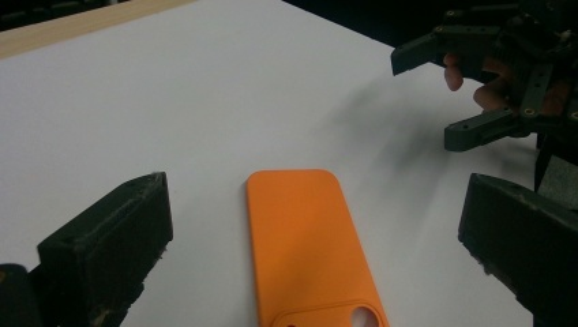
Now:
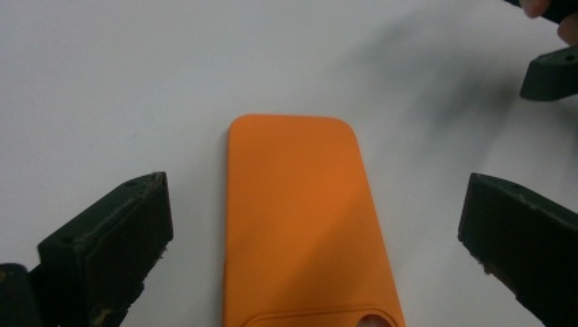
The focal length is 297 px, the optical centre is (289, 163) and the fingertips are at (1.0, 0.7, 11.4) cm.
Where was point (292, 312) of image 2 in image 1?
[305, 308]
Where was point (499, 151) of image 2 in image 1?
[444, 189]
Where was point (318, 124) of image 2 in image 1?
[311, 175]
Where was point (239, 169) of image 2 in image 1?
[257, 212]
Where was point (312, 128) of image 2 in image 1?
[307, 178]
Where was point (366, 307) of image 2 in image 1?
[356, 301]
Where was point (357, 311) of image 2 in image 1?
[350, 304]
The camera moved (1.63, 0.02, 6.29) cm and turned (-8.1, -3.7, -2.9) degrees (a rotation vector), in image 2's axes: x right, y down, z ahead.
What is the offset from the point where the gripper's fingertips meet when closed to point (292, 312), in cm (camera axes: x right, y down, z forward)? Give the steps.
In image 1: (305, 308)
Lens distortion: small
With the camera's turn undone = (305, 308) rotated by (8.1, 3.7, 2.9) degrees = (317, 261)
Disparity in y = 261 - 312 = -51 px
Pixels from centre = 261 - 163 = 98 px
Depth = (focal length · move down - pixels from centre · move ahead) / disparity = (297 · 0.02 - 98 · 6.29) / (-51) = (5.94 - 616.42) / (-51) = -610.48 / (-51) = 12.0 cm
Right of the camera = (x - centre x) · depth / focal length = (292 - 289) · 12.0 / 297 = 0.1 cm
Down from the camera = (y - centre y) · depth / focal length = (312 - 163) · 12.0 / 297 = 6.0 cm
From the fingertips = (right, down, depth) - fingertips = (0.1, 6.0, 12.0) - (1.0, 0.7, 11.4) = (-0.9, 5.3, 0.6) cm
Between the fingers? no
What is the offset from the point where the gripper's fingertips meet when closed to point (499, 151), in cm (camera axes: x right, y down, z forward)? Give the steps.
In image 1: (444, 189)
Lens distortion: small
With the camera's turn undone = (444, 189) rotated by (8.1, 3.7, 2.9) degrees = (468, 156)
Disparity in x = 468 - 499 = -31 px
Pixels from centre = 468 - 289 = 179 px
Depth = (focal length · move right - pixels from centre · move ahead) / disparity = (297 · 1.63 - 179 · 6.29) / (-31) = (484.11 - 1125.91) / (-31) = -641.8 / (-31) = 20.7 cm
Right of the camera ≈ 14.8 cm
Down from the camera ≈ -0.8 cm
From the fingertips = (right, down, depth) - fingertips = (14.8, -0.8, 20.7) - (1.0, 0.7, 11.4) = (13.8, -1.5, 9.3) cm
Between the fingers? no
